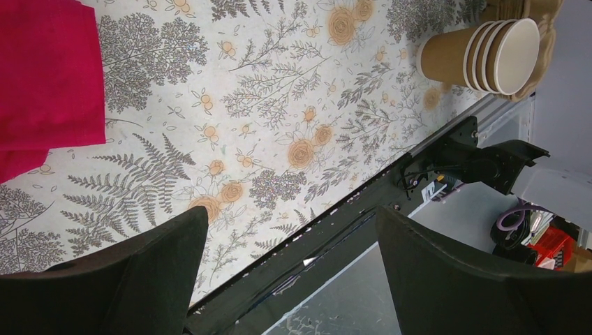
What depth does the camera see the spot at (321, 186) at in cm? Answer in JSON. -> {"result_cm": 44.9}
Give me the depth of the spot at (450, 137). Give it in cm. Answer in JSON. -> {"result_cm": 54.3}
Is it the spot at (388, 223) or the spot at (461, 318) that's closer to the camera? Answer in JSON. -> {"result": "spot at (461, 318)"}
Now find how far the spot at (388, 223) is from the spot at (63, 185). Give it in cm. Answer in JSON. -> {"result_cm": 31.1}
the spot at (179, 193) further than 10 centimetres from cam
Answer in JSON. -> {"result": true}
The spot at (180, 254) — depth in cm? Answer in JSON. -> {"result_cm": 11.3}
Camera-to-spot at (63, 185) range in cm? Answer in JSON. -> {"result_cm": 28.9}
